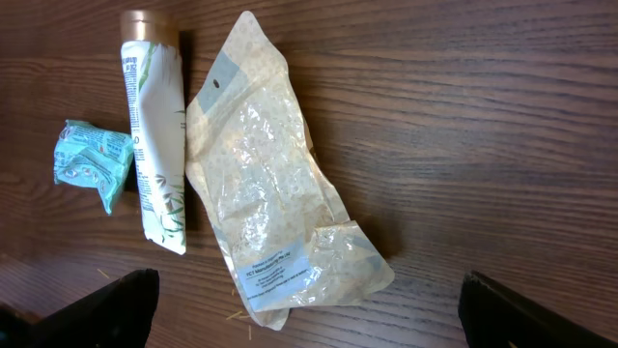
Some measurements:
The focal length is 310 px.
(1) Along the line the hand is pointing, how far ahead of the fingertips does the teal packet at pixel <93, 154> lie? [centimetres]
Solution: 23.4
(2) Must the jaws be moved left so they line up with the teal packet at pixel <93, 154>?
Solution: Yes.
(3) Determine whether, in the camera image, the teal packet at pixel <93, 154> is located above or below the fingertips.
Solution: Above.
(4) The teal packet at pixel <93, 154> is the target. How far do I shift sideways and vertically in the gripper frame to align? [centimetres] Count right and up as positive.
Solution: -22.7, -4.8
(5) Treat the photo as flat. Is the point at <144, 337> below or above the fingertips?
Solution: Below.
